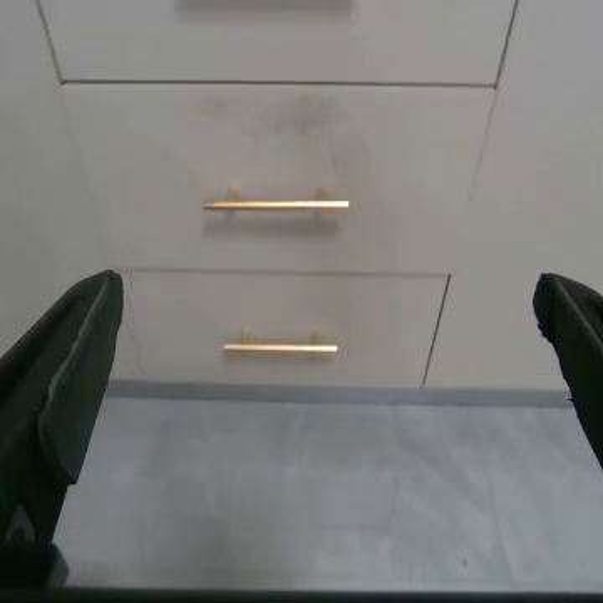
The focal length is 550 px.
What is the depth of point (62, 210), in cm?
57.9
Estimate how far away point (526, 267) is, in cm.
61.1
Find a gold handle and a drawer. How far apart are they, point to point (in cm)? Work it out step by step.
Gold handle: pixel (233, 203), depth: about 53.9 cm
Drawer: pixel (124, 41), depth: about 45.4 cm
Gap in the image plane: about 14.7 cm
Depth gap = 53.9 - 45.4 = 8.5 cm
Distance = sqrt(gap in the image plane^2 + depth gap^2) = sqrt(14.7^2 + 8.5^2) = 17.0 cm
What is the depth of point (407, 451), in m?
0.800
